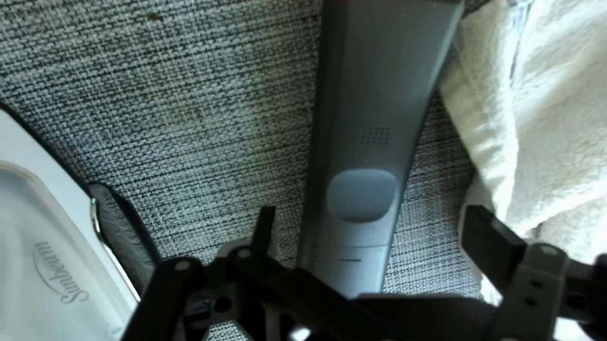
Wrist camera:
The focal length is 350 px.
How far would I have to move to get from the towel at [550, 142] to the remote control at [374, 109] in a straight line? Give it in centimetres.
approx. 10.0 centimetres

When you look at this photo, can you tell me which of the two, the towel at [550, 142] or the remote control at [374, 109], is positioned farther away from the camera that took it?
the towel

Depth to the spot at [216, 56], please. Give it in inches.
approx. 5.8 inches

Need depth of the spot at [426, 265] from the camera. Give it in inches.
approx. 8.4 inches

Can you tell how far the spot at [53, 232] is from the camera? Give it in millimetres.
approx. 135 millimetres

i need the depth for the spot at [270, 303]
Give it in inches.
approx. 3.7 inches

